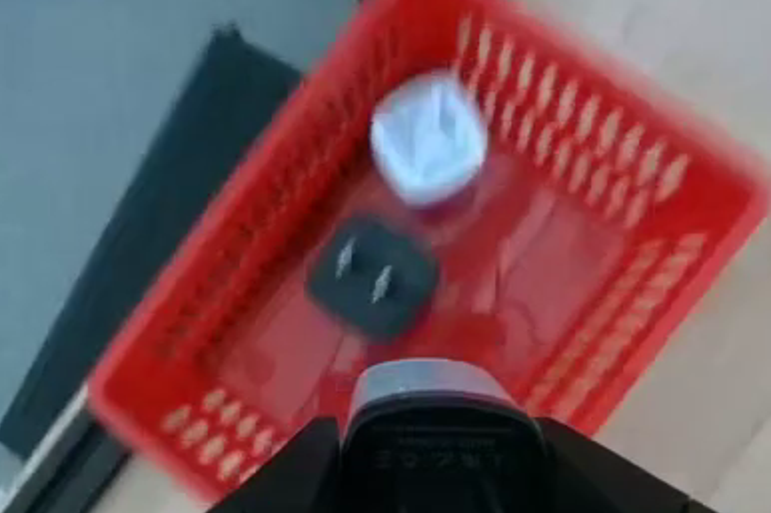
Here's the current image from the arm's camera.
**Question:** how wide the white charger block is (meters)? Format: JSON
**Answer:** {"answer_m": 0.032}

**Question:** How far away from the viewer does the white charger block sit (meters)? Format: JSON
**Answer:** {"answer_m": 0.181}

